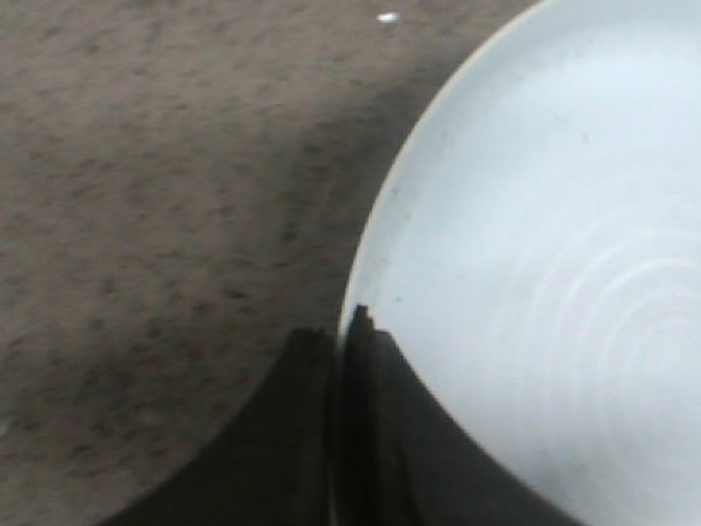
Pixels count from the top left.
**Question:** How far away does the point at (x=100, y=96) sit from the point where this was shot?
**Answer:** Around 0.205 m.

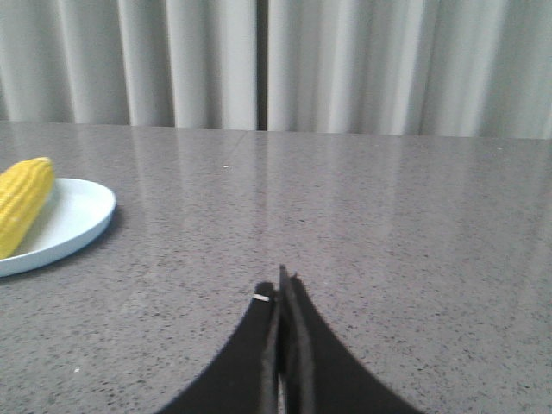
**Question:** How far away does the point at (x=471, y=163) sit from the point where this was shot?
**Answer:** Around 0.606 m.

